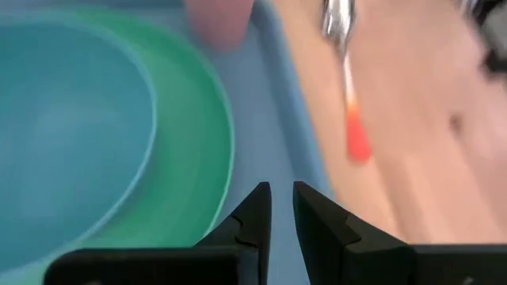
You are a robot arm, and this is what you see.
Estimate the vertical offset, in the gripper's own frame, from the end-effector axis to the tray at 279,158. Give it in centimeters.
down: 3.2 centimeters
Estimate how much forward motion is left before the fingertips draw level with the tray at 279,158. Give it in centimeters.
11.0 centimeters
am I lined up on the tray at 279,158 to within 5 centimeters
yep
